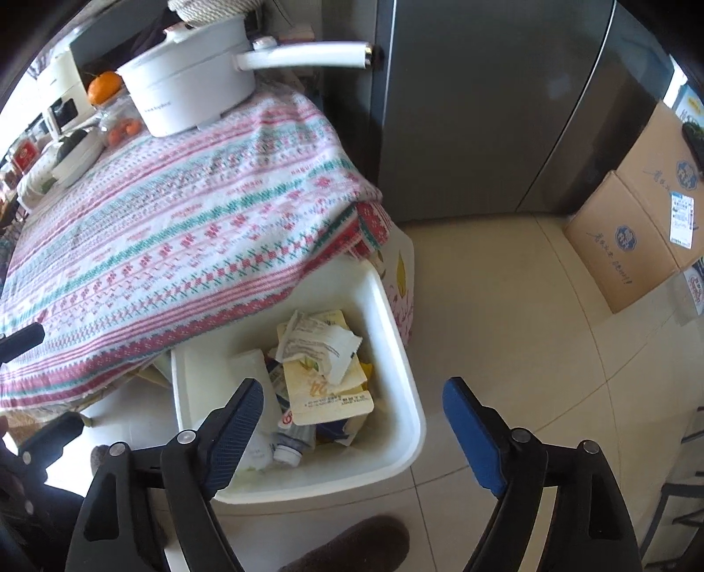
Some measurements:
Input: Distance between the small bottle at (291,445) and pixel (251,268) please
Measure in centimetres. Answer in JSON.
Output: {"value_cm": 19.8}
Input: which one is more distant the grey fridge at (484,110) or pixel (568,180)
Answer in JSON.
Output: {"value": "pixel (568,180)"}
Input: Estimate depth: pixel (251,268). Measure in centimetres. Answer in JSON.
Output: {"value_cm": 20.5}
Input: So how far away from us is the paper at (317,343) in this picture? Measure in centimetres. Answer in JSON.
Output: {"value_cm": 31.5}
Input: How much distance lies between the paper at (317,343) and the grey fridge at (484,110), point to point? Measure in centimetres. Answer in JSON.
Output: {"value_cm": 44.4}
